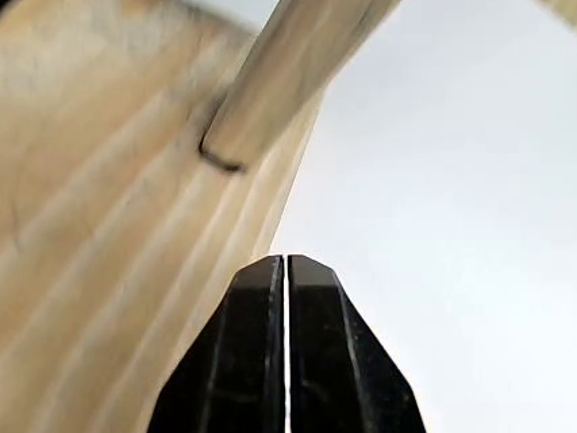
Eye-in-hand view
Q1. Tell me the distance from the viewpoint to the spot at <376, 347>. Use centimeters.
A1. 6.5 cm

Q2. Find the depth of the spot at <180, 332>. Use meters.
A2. 0.112 m

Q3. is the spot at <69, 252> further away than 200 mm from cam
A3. nope

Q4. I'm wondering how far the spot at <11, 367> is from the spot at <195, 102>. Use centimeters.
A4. 10.2 cm

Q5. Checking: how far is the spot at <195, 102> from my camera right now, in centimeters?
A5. 15.2 cm

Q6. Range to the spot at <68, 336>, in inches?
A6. 4.0 in

